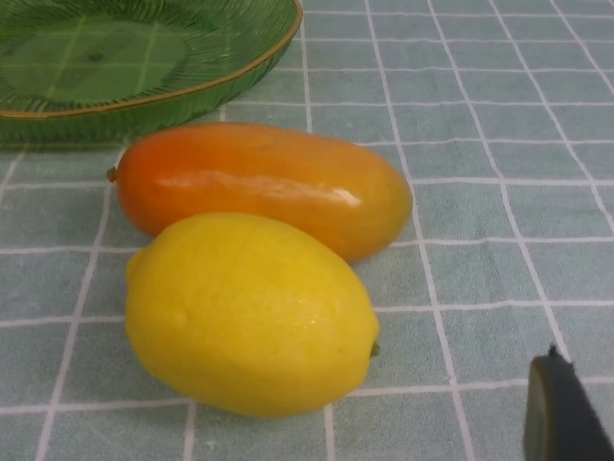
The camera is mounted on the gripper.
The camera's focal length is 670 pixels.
Input: The surface at [87, 337] to the surface at [174, 279], how far (inches)? Format: JSON
Output: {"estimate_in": 3.1}
Input: Which has the larger depth value, the surface at [174, 279] or the mango seen at [263, 185]? Format: JSON
Output: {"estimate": "mango seen at [263, 185]"}
Input: Which has the lower depth value, the surface at [440, 152] or the surface at [87, 337]? Format: JSON
Output: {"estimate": "surface at [87, 337]"}
Input: The surface at [55, 269] or the surface at [358, 330], farther from camera? Format: JSON
Output: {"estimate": "surface at [55, 269]"}
Input: Which is the far one, the surface at [151, 296] or the surface at [525, 43]? Format: JSON
Output: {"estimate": "surface at [525, 43]"}
